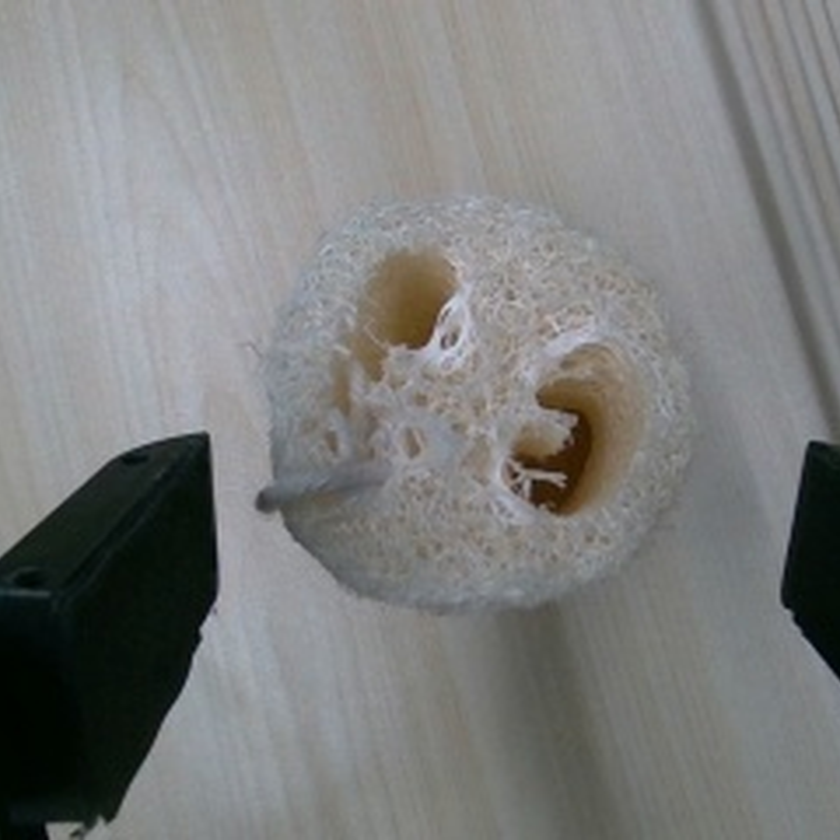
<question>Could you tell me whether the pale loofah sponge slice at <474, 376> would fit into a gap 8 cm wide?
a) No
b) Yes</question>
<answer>b</answer>
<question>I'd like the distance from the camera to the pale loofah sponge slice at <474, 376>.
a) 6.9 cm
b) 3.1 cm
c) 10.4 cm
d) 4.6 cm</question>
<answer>c</answer>
